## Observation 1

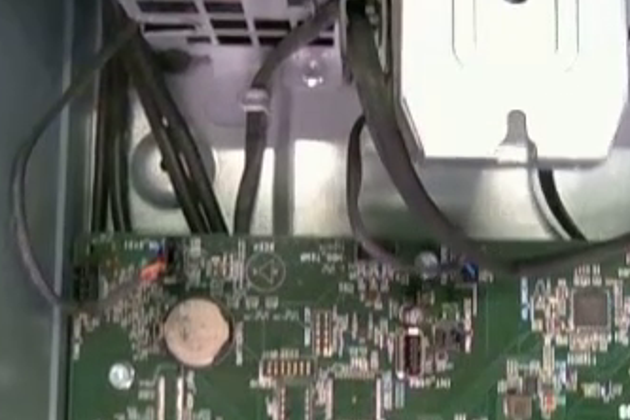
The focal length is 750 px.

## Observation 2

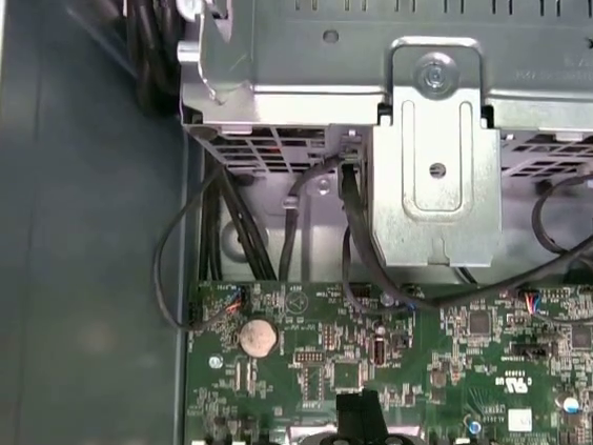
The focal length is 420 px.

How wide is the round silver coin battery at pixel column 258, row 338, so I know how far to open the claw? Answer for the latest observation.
20 millimeters
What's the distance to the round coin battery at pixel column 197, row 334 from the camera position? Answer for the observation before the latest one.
228 millimeters
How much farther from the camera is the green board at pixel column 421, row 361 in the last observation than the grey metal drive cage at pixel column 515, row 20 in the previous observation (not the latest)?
73 millimeters
